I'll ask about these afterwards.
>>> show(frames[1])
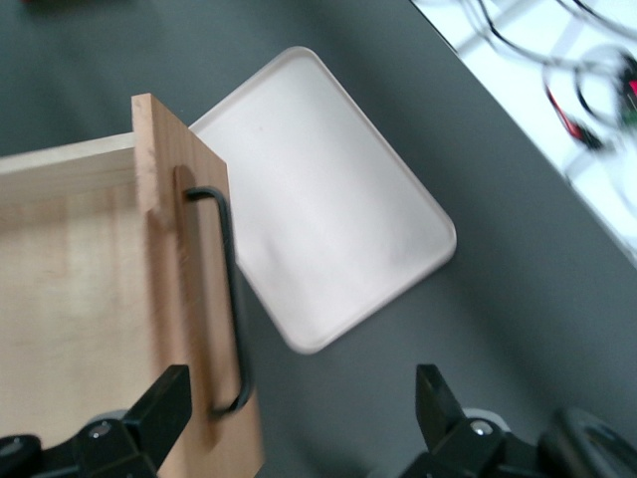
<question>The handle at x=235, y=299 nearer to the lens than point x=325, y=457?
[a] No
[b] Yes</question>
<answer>[b]</answer>
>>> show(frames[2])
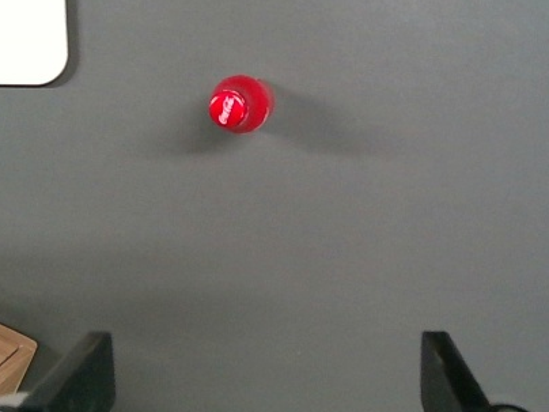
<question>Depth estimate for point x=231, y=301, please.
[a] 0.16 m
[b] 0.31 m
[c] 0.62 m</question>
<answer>[c]</answer>
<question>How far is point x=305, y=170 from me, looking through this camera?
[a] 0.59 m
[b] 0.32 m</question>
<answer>[a]</answer>
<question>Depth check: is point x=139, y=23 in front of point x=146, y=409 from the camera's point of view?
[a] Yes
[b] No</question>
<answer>[a]</answer>
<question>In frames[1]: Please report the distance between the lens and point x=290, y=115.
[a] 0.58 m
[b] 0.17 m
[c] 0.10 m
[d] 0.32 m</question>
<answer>[a]</answer>
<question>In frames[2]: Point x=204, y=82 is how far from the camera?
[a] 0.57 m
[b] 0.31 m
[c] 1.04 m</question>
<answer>[a]</answer>
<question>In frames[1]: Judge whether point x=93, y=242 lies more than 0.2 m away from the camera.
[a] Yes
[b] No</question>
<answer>[a]</answer>
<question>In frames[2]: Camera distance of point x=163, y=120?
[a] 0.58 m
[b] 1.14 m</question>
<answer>[a]</answer>
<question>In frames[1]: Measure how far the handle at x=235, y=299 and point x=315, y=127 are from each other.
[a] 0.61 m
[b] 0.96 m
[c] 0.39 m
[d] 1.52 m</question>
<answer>[c]</answer>
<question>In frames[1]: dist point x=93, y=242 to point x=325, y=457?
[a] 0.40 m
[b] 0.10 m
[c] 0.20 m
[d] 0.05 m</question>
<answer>[a]</answer>
